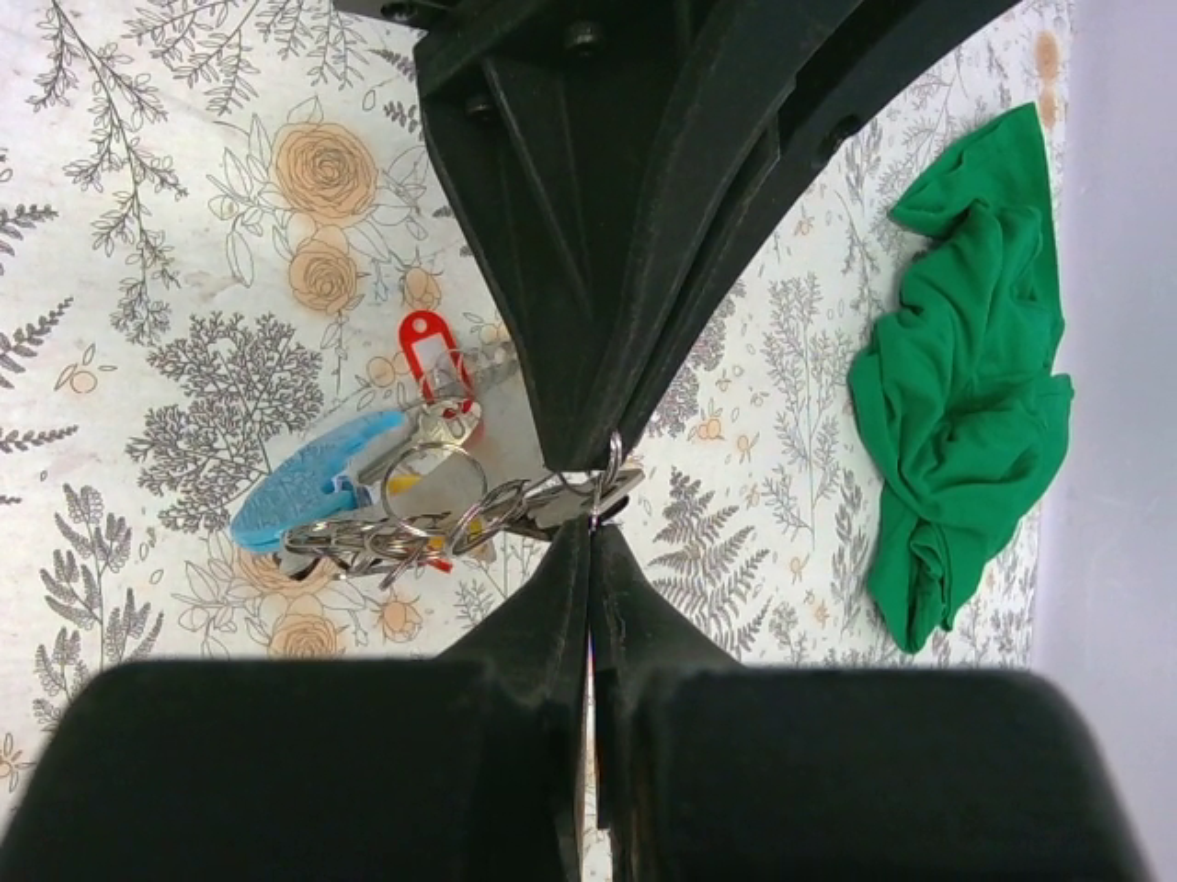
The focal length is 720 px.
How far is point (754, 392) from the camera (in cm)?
41.0
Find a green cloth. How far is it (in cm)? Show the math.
Position in the image: (962, 412)
Edges: (941, 158), (977, 585)
Size in the image = sqrt((977 - 941)^2 + (585 - 158)^2) = 429 px
Actual size ≈ 29.3 cm
Depth = focal length * actual size / size in the image = 720 * 29.3 / 429 = 49.2 cm
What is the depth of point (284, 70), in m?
0.268
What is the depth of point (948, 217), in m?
0.463
